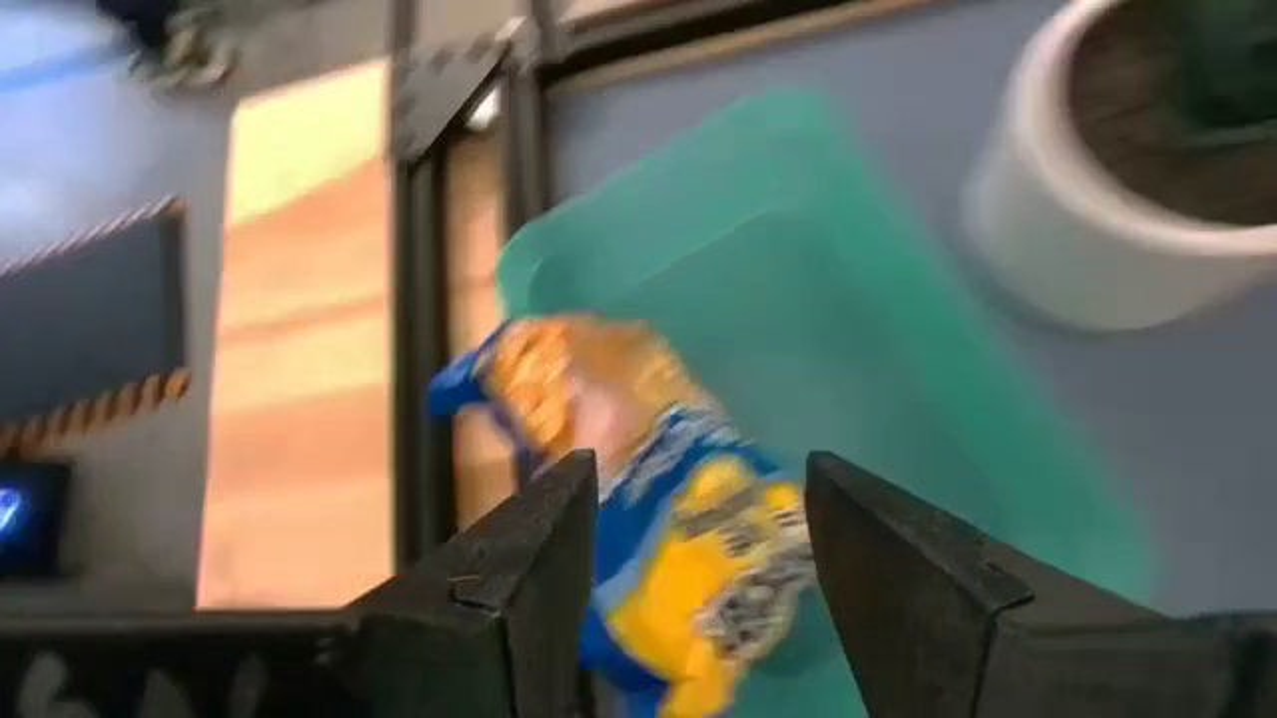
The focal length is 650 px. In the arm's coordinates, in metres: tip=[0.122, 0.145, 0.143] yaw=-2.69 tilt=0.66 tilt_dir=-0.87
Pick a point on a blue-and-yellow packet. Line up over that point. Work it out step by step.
Blue-and-yellow packet: at (659, 529)
Where the gripper would land: (726, 501)
Gap right in the picture ≈ -0.016 m
Gap up in the picture ≈ -0.007 m
Picture right, in the arm's axes = (cos(yaw), sin(yaw)) = (cos(-2.69), sin(-2.69)) = (-0.900, -0.436)
Picture up, in the arm's axes = (-sin(yaw), cos(yaw)) = (0.436, -0.900)
Move = gap right * picture right + gap up * picture up = -0.016 * (-0.900, -0.436) + (-0.007) * (0.436, -0.900) = (0.011, 0.013) m
Goal = tip + move = (0.122, 0.145) + (0.011, 0.013) = (0.133, 0.158) m
Length of the move = sqrt(0.011^2 + 0.013^2) = 0.017 m
Already lined up (within 0.02 m)? 0.017 < 0.02, so yes
